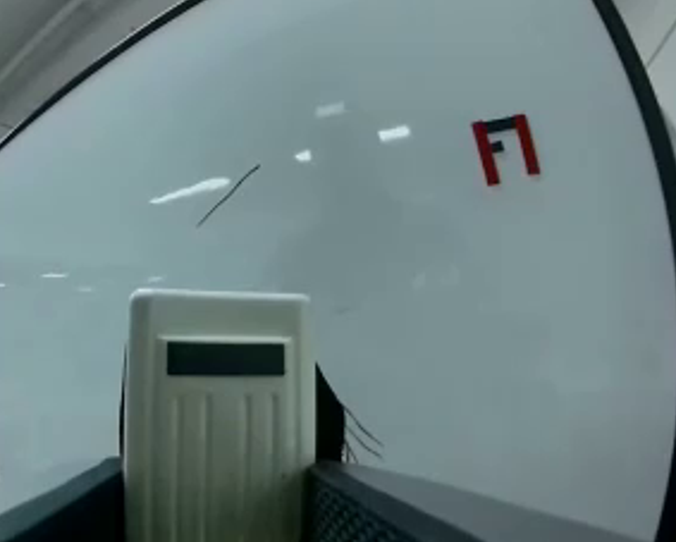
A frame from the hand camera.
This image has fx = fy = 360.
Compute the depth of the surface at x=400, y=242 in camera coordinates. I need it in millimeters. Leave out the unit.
341

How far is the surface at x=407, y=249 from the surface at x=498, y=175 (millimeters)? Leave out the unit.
102

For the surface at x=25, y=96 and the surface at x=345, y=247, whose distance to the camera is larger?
surface at x=25, y=96

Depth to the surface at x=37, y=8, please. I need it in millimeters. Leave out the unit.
1824

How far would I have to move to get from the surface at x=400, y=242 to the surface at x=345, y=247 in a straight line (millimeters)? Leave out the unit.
51

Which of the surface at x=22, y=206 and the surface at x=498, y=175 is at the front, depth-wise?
surface at x=498, y=175

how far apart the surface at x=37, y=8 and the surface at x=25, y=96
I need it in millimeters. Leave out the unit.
954

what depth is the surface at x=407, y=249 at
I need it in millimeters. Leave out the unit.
338

